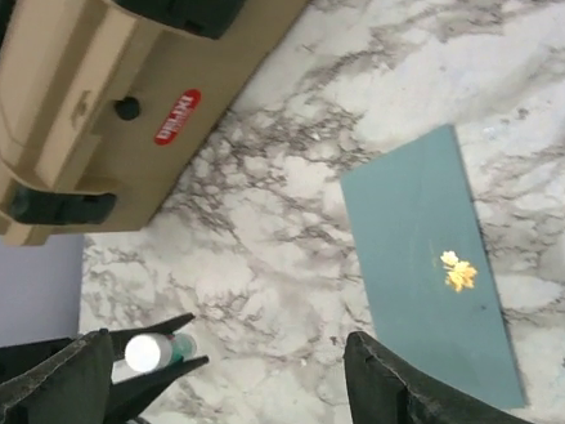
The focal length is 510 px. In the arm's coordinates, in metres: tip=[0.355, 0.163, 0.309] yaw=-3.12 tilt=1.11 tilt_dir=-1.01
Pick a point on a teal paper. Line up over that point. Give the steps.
Teal paper: pixel (411, 209)
Where the gripper would land: (539, 302)
Offset right in the image ~ -0.094 m
Offset up in the image ~ 0.076 m
Image right, in the arm's axes = (cos(yaw), sin(yaw)) = (cos(-3.12), sin(-3.12)) = (-1.000, -0.022)
Image up, in the arm's axes = (-sin(yaw), cos(yaw)) = (0.022, -1.000)
Move = offset right * image right + offset up * image up = -0.094 * (-1.000, -0.022) + 0.076 * (0.022, -1.000) = (0.096, -0.074) m
New position = tip + move = (0.355, 0.163) + (0.096, -0.074) = (0.451, 0.089) m
Distance to move = sqrt(0.096**2 + (-0.074)**2) = 0.121 m
Lined up to begin with (within 0.02 m)? 0.121 >= 0.02, so no
